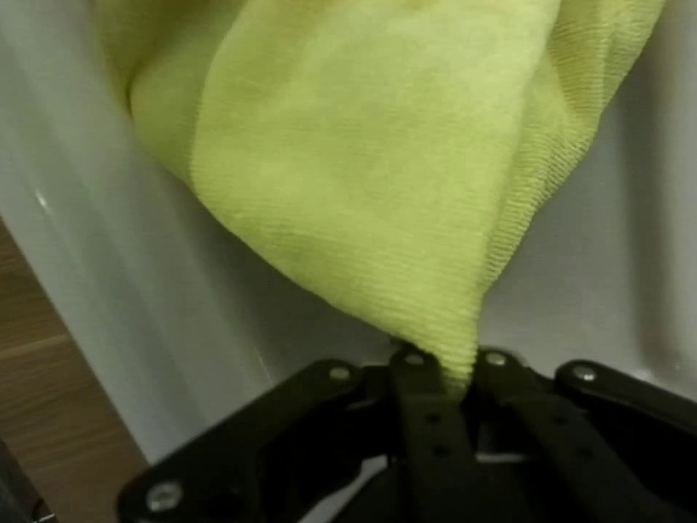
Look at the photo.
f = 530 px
Query: The spot at [466, 388] is it farther from camera than the spot at [95, 411]? (Y/N)
Result: N
Query: The spot at [597, 162] is it farther from camera than the spot at [361, 497]? (Y/N)
Result: Y
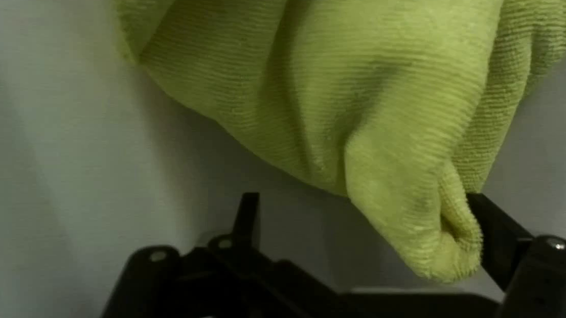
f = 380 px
Query: The spot at [160, 207] is it farther from camera than the spot at [505, 106]? (Y/N)
Result: Y
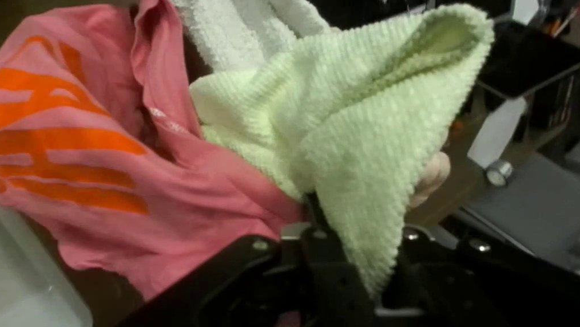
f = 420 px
Query: The spot at [407, 123] is it farther from camera than the spot at [370, 11]? (Y/N)
Result: N
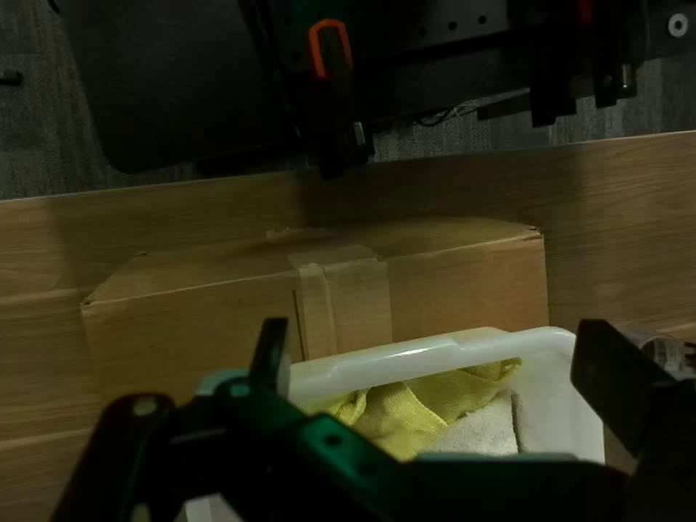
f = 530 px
Query: The spot at [338, 465] is it farther from camera than the spot at [628, 312]? (Y/N)
Result: N
